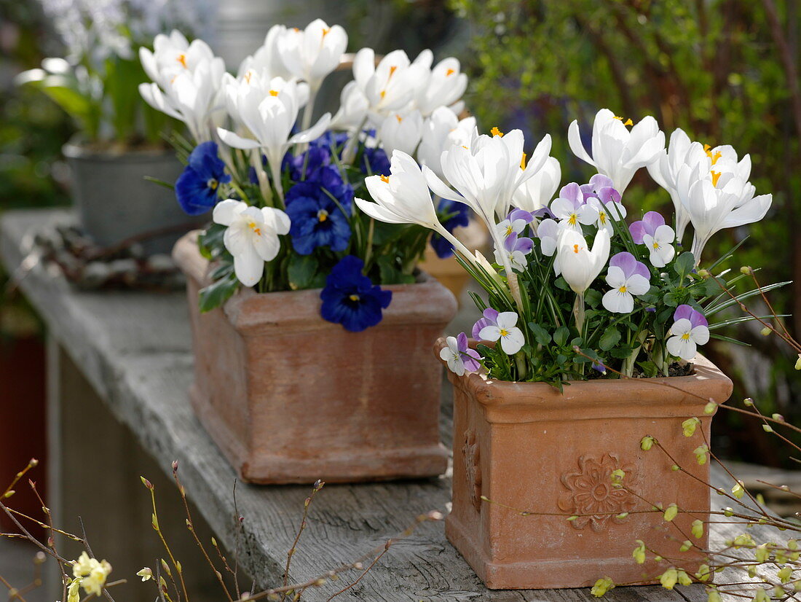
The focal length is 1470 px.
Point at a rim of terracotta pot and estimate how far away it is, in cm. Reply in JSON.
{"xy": [602, 393], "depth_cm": 76.8}
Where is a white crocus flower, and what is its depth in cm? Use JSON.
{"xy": [269, 121], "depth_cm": 85.2}
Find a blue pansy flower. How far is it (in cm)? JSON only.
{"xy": [352, 296], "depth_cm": 90.2}
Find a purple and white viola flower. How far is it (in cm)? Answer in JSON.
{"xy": [625, 283], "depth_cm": 74.7}
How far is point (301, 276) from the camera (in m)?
0.913
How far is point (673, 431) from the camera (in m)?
0.786
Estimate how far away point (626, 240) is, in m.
0.768
